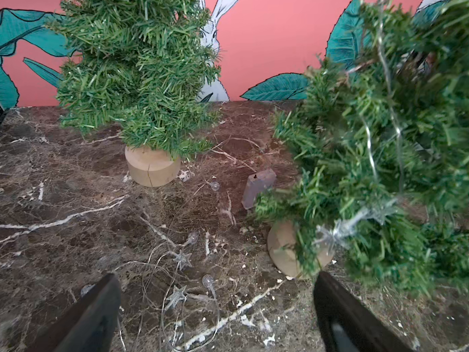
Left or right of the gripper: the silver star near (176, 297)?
left
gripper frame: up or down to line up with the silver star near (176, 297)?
down
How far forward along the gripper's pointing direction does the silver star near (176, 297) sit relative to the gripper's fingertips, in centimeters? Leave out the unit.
14.7
